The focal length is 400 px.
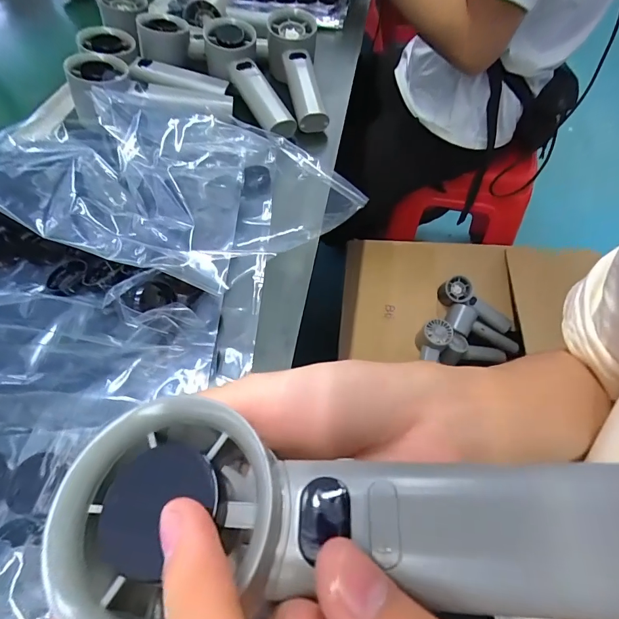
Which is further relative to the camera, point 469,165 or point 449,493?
point 469,165

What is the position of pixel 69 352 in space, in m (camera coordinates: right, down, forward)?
(-0.154, 0.027, 0.254)

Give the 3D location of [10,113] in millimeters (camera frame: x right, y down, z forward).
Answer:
(-856, -562, 1122)

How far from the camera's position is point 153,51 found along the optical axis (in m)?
0.449

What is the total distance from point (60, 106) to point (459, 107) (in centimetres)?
58.9

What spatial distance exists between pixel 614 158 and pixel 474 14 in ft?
1.582

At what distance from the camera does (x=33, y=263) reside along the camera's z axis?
0.299m

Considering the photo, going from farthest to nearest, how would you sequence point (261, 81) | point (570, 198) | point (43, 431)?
point (570, 198) → point (261, 81) → point (43, 431)

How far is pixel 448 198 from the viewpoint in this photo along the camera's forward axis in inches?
33.80

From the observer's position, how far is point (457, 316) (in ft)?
2.592

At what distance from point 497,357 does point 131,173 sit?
0.756m

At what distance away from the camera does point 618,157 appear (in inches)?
31.47

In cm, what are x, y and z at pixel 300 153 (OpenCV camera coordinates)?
(-0.9, -14.5, 36.8)

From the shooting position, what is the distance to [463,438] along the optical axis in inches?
6.11

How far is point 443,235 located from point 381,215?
1.587 ft

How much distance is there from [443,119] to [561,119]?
0.712ft

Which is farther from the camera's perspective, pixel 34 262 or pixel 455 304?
pixel 455 304

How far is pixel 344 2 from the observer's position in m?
0.602

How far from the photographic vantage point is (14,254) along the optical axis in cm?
30.0

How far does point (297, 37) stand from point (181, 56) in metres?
0.138

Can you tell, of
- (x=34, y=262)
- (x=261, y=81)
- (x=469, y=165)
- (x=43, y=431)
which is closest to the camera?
(x=43, y=431)

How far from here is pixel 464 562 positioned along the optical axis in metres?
0.095

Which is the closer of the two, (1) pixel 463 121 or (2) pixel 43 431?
(2) pixel 43 431
